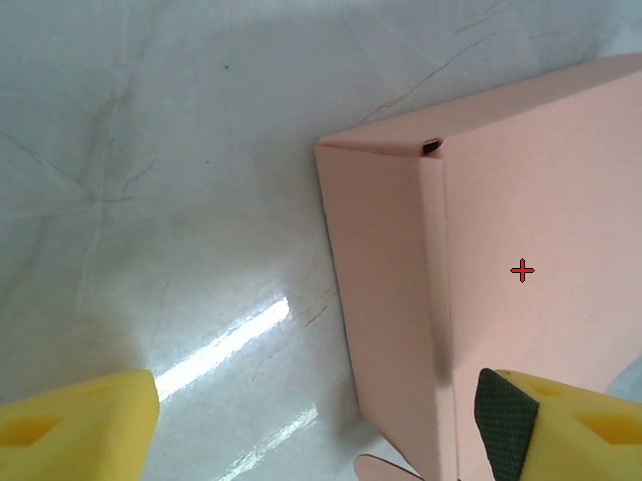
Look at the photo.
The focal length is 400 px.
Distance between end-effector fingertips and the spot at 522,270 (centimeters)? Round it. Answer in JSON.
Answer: {"value_cm": 6}
